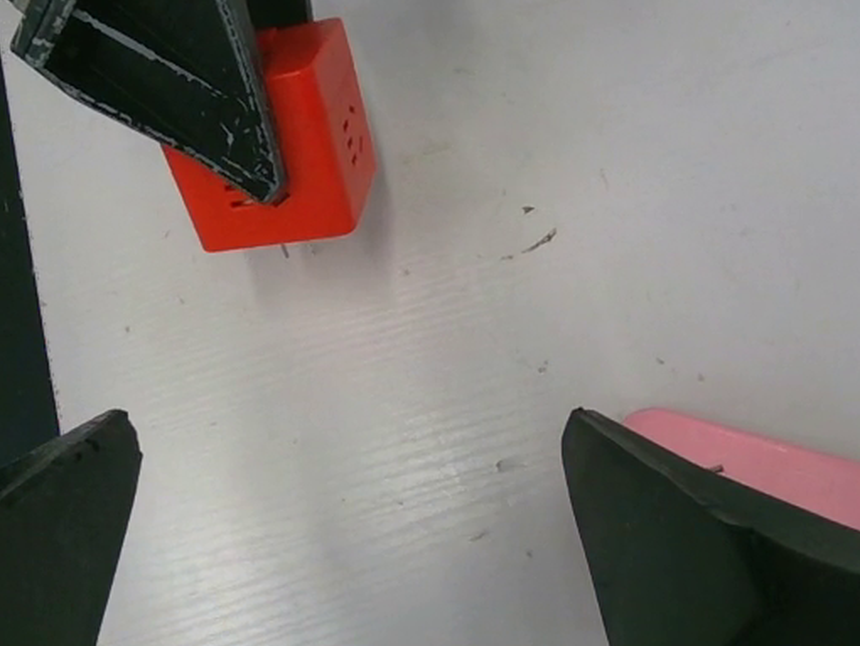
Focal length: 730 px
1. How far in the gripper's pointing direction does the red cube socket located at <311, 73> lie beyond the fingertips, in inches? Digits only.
4.8
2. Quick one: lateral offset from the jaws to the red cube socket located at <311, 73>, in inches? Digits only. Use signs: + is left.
0.5
